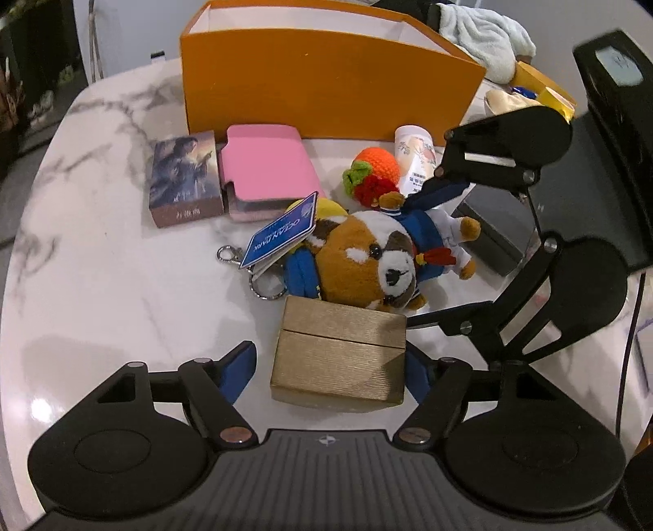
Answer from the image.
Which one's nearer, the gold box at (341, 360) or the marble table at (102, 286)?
the gold box

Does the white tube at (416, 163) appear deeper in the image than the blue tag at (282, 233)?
yes

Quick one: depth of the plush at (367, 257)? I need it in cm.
15.9 cm

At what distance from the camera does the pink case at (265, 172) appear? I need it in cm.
22.3 cm

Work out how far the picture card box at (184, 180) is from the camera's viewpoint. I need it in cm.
20.6 cm

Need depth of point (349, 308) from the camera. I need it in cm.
13.5 cm

